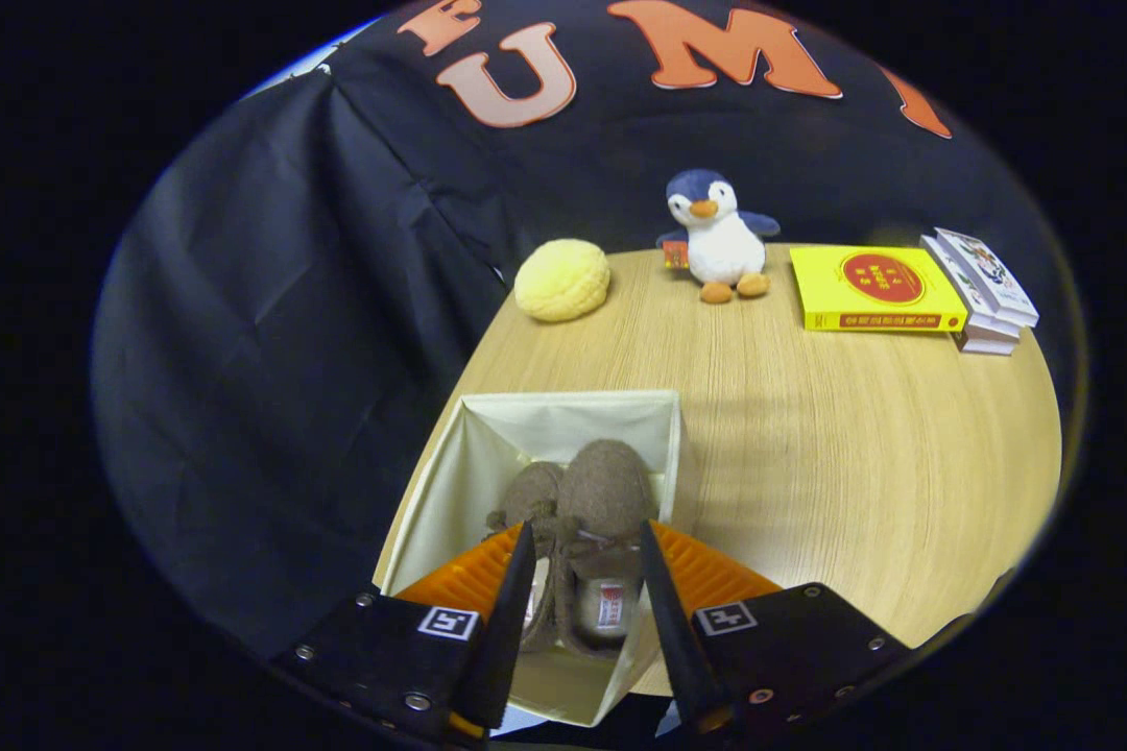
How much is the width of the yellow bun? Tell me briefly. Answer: Somewhere near 153 mm.
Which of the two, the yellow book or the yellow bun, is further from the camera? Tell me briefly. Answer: The yellow bun.
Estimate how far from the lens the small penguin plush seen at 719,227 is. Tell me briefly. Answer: Its depth is about 408 mm.
